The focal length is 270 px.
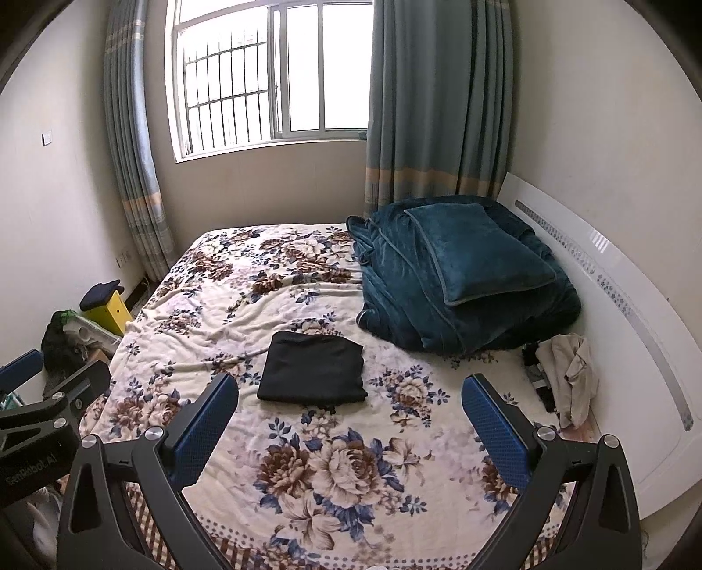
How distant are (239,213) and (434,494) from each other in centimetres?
192.1

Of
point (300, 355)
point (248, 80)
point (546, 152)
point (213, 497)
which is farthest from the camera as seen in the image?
point (248, 80)

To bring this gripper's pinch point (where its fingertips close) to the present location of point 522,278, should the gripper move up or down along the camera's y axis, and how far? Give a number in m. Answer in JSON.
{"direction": "up", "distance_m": 0.100}

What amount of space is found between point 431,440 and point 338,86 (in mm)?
2311

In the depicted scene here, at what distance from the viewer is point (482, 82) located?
1.333 metres

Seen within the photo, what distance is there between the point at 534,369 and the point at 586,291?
45.3 centimetres

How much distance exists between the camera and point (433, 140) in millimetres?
1627

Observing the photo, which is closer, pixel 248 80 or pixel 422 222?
pixel 422 222

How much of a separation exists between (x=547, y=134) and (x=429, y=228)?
47.84 inches

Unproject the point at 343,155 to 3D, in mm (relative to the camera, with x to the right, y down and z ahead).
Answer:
(-54, -879, 1549)

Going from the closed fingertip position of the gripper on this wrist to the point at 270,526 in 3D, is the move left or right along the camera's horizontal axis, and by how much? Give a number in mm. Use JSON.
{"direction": "left", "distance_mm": 198}

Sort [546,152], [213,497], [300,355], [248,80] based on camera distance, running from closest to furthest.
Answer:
[213,497] → [300,355] → [546,152] → [248,80]

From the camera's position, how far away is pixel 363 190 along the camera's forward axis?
67.32 inches

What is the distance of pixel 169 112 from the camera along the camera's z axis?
1353 mm

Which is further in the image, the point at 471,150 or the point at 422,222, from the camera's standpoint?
the point at 471,150

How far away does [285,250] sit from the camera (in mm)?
1380

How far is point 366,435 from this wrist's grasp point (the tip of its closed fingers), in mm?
656

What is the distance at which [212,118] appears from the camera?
1756mm

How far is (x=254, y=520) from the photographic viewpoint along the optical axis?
469mm

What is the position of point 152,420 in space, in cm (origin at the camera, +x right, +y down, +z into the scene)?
(-64.7, 40.0, 64.5)

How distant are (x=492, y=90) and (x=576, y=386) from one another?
198.0cm

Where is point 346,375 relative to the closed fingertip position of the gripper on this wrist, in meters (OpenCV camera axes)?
(-0.019, 0.211, 0.712)

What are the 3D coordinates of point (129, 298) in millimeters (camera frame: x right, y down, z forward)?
(-1850, 12, 1718)

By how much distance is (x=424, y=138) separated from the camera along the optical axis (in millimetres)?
1598

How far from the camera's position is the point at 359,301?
3.613 feet

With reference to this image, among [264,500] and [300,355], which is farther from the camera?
[300,355]

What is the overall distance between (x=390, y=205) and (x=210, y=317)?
102.9 cm
